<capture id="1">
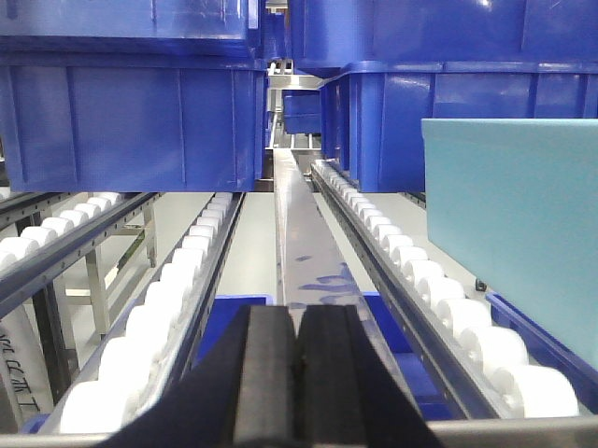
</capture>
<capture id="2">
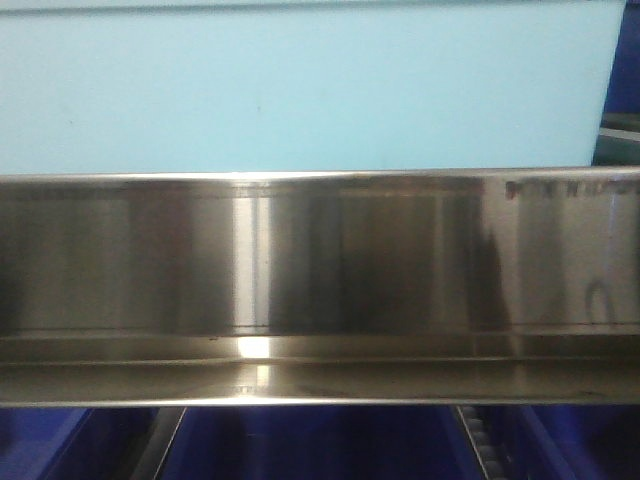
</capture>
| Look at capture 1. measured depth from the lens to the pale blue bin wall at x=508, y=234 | 29.2 centimetres |
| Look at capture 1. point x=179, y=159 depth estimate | 59.0 centimetres |
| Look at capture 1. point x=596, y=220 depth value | 21.3 centimetres |
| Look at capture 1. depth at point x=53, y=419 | 19.8 centimetres |
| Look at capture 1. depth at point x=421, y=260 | 37.2 centimetres |
